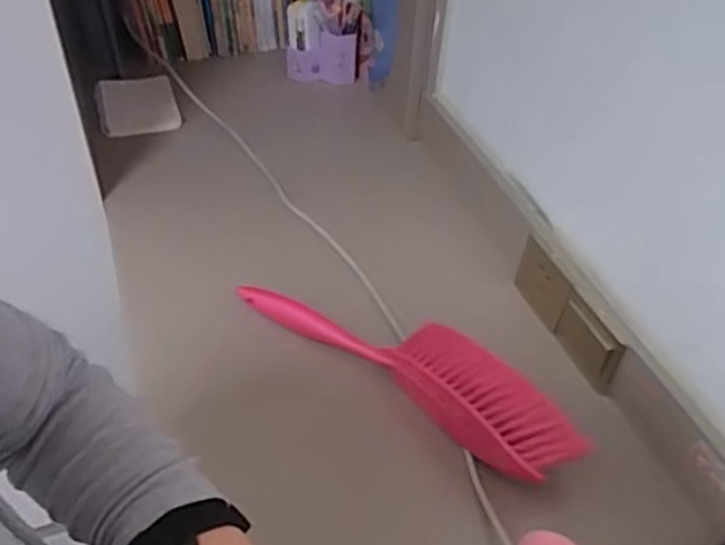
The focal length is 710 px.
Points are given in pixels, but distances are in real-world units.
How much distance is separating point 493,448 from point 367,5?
724 millimetres

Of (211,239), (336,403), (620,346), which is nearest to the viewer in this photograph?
(620,346)

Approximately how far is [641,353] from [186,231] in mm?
561

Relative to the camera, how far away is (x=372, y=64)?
110.8 cm

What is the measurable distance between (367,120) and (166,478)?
84.0cm

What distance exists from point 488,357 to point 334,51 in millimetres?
625

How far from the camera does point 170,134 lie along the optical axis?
1.042 meters

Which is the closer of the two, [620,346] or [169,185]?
[620,346]

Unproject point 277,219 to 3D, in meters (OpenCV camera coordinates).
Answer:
(-0.107, -0.066, 0.892)

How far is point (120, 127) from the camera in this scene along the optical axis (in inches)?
41.65

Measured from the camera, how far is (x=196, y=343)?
0.823 metres

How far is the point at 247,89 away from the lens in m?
1.226

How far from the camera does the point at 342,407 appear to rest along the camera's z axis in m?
0.785

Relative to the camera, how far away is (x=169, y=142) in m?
1.032

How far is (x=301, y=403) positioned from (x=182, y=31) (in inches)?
26.37

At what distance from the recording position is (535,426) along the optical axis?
2.057 ft

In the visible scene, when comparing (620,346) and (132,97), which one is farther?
(132,97)

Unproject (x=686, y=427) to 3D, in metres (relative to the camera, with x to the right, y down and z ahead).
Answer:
(0.286, 0.137, 0.626)

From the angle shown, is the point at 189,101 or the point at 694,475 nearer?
the point at 694,475

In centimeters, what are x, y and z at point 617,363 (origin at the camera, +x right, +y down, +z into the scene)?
(25.0, 8.9, 69.8)

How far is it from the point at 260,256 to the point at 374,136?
14.28 inches

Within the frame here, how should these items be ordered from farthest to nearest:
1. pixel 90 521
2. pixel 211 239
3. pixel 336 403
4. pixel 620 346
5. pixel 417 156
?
pixel 417 156 > pixel 211 239 > pixel 336 403 > pixel 620 346 > pixel 90 521

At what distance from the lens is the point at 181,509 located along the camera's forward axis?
364 mm
